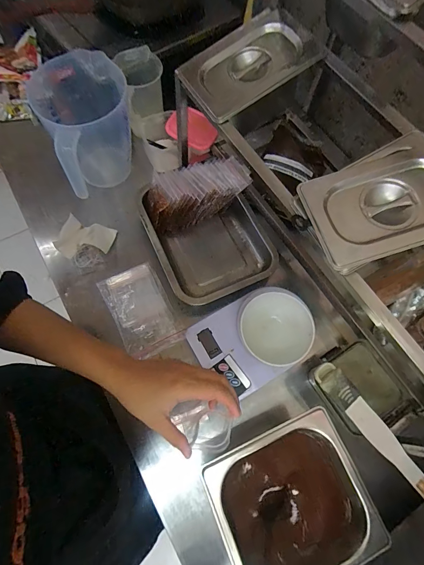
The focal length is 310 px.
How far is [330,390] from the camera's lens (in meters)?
0.430

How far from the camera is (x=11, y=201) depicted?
1664 mm

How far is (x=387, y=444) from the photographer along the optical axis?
423 mm

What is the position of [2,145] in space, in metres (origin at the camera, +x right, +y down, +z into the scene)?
(-0.458, -0.304, 0.689)

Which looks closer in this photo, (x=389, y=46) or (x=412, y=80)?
(x=389, y=46)

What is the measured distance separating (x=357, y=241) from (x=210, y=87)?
29.8 cm

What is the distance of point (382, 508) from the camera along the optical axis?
474mm

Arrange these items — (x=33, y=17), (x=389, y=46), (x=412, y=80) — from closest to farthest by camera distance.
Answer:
(x=389, y=46) → (x=412, y=80) → (x=33, y=17)

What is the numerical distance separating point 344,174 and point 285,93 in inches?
7.64

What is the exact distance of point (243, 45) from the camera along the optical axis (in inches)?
16.98

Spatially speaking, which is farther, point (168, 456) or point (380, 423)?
point (168, 456)

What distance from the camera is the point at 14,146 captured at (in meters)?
0.693

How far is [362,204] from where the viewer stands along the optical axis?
1.153 ft

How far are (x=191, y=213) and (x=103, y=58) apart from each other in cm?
29.5

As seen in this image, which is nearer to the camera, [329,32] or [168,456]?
[168,456]

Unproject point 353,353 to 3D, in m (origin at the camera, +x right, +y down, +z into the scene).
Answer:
(0.231, 0.113, 0.512)

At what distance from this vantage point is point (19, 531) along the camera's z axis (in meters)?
0.239

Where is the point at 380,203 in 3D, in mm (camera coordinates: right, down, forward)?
(191, -90, 349)

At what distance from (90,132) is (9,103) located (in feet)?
1.047

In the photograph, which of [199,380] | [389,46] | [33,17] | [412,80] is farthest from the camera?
[33,17]

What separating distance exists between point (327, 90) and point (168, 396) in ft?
2.253

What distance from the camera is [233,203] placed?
23.98 inches

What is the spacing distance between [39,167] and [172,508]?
2.346ft
